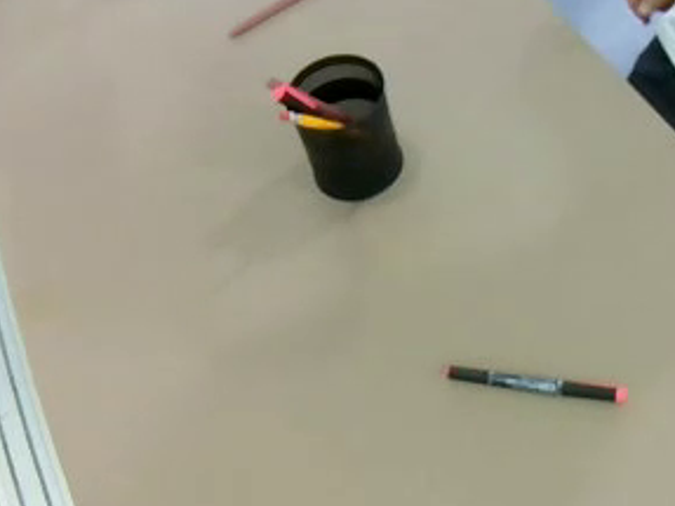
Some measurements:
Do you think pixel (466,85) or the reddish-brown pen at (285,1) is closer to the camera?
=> Pixel (466,85)
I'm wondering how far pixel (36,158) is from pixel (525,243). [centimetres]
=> About 52 centimetres
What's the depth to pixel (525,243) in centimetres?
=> About 68 centimetres
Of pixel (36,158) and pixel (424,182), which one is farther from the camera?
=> Pixel (36,158)
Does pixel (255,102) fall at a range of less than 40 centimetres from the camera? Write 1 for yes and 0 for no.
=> 0
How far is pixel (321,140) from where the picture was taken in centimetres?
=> About 69 centimetres
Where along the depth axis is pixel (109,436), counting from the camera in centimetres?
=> About 68 centimetres
